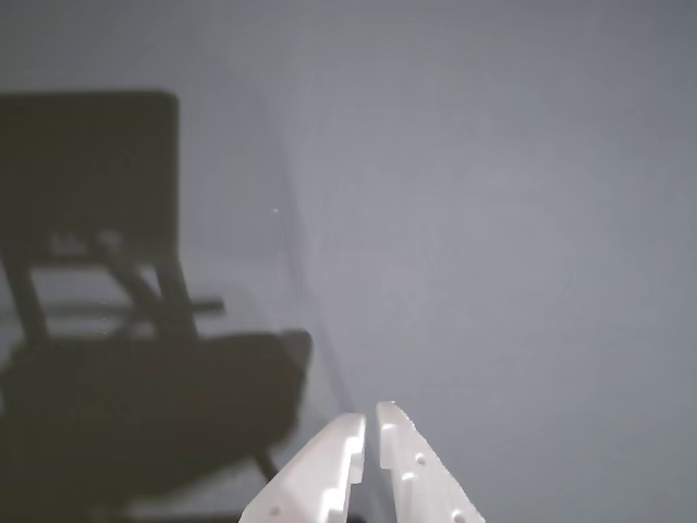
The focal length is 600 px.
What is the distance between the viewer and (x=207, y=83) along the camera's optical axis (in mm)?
150

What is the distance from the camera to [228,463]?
162mm

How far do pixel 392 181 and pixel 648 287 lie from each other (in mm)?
78

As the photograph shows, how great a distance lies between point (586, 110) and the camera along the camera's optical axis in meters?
0.151

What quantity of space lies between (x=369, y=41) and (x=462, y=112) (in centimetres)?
3.1

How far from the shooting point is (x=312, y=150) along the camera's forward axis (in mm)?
152

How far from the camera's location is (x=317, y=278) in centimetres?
15.6

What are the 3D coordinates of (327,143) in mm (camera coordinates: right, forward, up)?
(-17, 152, 30)

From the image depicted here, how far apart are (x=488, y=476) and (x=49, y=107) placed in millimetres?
174

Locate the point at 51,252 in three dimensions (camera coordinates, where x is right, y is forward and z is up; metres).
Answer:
(-0.104, 0.154, 0.002)

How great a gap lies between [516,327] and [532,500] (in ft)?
0.184

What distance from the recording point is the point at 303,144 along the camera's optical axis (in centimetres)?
15.2

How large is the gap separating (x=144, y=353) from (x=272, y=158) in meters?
0.067

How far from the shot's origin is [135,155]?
0.498ft

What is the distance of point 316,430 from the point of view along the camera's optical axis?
6.32 inches

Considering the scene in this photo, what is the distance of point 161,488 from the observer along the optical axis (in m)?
0.162

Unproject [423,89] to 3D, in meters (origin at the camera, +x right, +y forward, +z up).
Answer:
(0.008, 0.150, 0.044)
